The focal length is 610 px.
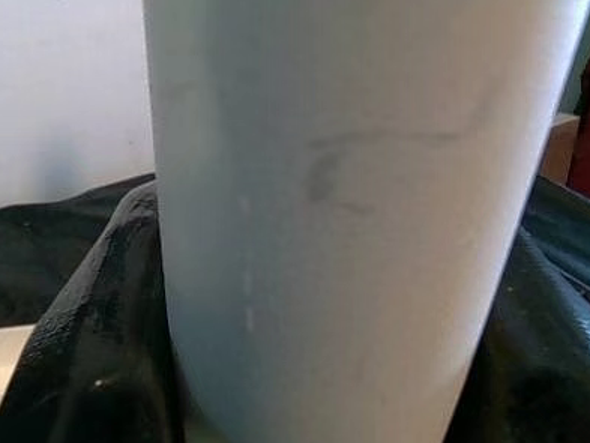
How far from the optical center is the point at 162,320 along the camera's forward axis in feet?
0.210

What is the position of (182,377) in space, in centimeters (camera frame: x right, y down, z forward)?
(-1.2, 1.6, 6.5)

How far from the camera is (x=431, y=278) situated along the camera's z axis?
0.055 meters

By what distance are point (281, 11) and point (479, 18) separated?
0.017 meters

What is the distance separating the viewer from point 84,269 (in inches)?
2.68

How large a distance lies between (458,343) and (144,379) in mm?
30

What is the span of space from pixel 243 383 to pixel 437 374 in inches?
0.73

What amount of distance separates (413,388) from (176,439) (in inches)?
1.03

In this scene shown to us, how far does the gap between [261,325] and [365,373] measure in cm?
1.0

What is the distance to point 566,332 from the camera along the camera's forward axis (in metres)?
0.062

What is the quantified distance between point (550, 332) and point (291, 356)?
0.025 metres

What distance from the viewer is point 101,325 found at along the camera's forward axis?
0.197 ft

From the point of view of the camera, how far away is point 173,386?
0.212ft

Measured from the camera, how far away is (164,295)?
0.066 meters

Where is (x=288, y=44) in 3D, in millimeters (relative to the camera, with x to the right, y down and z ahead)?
(-1, -15, 52)

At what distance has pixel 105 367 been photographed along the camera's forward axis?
5.6cm

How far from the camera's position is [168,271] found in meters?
0.062

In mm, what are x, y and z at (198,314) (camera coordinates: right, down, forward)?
(-9, 9, 59)
